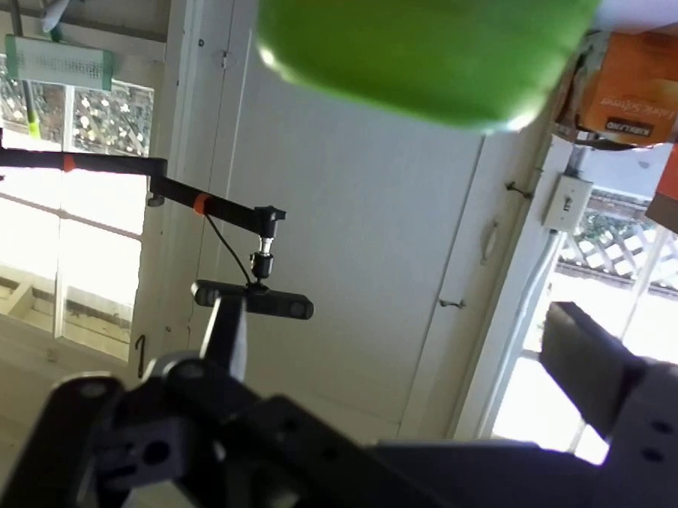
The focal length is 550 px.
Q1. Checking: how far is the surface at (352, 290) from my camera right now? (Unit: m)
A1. around 1.461 m

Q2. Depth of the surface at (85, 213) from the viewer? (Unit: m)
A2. around 1.640 m

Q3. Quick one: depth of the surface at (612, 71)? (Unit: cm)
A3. around 73.0 cm

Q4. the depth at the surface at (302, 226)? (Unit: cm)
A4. around 145.0 cm

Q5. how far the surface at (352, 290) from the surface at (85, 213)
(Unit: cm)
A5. around 86.8 cm

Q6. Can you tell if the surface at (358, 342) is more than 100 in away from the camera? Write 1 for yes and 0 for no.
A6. 0

